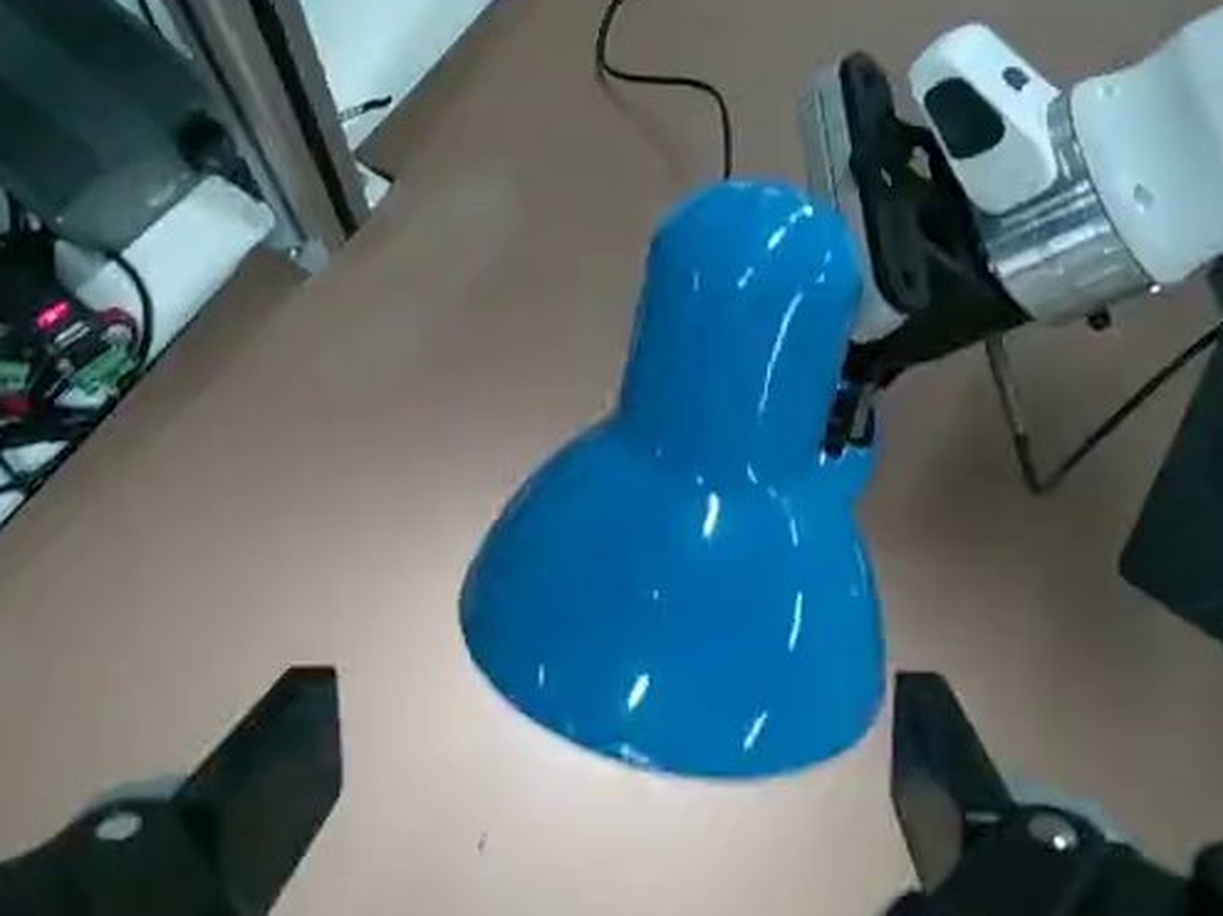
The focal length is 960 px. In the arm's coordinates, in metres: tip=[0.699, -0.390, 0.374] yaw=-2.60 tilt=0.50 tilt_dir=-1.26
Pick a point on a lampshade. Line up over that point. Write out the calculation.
Lampshade: pixel (672, 597)
Spot straight below the gripper: (607, 698)
Offset right in the image ≈ 0.014 m
Offset up in the image ≈ 0.022 m
Image right, in the arm's axes = (cos(yaw), sin(yaw)) = (cos(-2.60), sin(-2.60)) = (-0.857, -0.516)
Image up, in the arm's axes = (-sin(yaw), cos(yaw)) = (0.516, -0.857)
Move = offset right × image right + offset up × image up = 0.014 × (-0.857, -0.516) + 0.022 × (0.516, -0.857) = (-0.001, -0.026) m
Target = tip + move = (0.699, -0.390) + (-0.001, -0.026) = (0.698, -0.416) m
Distance to move = √((-0.001)² + (-0.026)²) = 0.026 m
Lined up already (within 0.02 m)? 0.026 ≥ 0.02, so no
